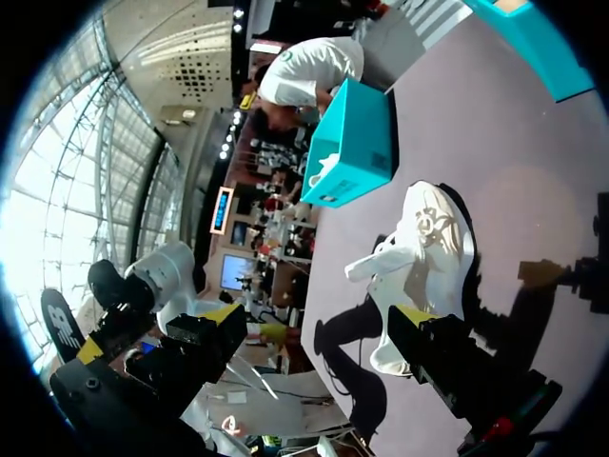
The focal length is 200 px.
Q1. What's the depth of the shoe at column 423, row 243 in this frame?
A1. 0.2 m

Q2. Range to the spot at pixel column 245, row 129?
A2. 5.1 m

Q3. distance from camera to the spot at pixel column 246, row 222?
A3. 6.1 m

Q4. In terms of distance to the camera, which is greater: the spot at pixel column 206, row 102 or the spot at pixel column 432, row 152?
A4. The spot at pixel column 206, row 102

